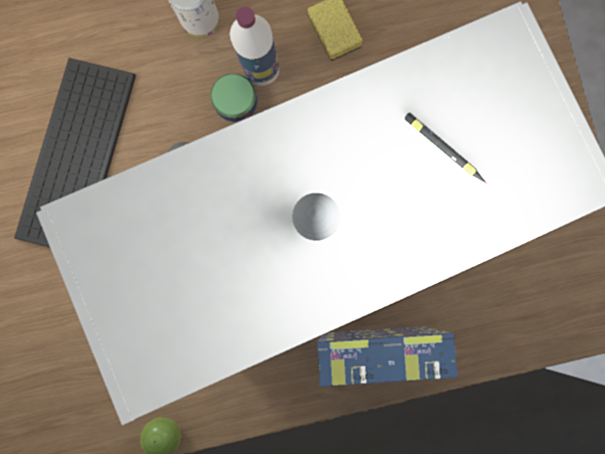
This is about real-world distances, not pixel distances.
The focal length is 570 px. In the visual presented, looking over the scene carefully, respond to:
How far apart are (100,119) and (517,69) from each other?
0.824 metres

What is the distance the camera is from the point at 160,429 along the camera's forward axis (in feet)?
3.215

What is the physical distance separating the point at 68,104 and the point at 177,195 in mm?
701

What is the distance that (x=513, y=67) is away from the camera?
53.2 cm

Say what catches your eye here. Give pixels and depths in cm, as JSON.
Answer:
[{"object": "can", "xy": [192, 3], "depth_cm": 103.1}, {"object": "bottle", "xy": [255, 47], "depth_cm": 97.3}, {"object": "ball", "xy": [316, 216], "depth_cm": 47.9}, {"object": "box", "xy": [386, 356], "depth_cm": 73.8}]

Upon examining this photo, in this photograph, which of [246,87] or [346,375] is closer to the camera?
[346,375]

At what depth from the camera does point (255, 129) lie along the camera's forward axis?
0.538m

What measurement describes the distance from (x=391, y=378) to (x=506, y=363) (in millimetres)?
384

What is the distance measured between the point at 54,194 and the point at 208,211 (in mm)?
676

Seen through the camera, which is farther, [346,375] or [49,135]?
[49,135]

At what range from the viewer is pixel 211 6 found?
107.1cm

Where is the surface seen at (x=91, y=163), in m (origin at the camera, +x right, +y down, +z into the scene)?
(-0.392, -0.117, 1.098)

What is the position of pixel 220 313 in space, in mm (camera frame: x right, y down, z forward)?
(-73, 78, 515)

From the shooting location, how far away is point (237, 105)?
1078 mm

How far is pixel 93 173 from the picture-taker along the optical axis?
3.591 ft

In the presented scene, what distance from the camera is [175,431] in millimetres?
992

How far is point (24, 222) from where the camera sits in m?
1.089
